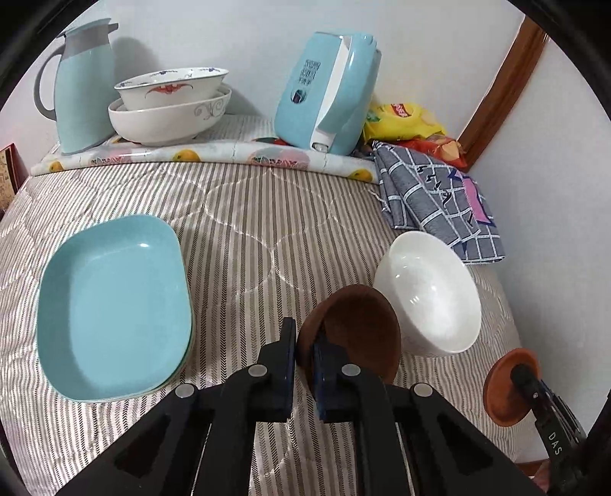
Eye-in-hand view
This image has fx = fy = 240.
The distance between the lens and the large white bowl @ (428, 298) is 224 mm.
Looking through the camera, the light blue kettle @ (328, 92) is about 246 mm away.
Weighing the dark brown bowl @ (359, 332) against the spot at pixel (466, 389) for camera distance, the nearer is the dark brown bowl @ (359, 332).
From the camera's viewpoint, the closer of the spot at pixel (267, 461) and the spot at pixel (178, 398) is the spot at pixel (178, 398).
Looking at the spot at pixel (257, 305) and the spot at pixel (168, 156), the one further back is the spot at pixel (168, 156).
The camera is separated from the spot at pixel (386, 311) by 129 mm.
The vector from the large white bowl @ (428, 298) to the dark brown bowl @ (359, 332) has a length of 133 mm.
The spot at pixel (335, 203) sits 293 mm from the camera.
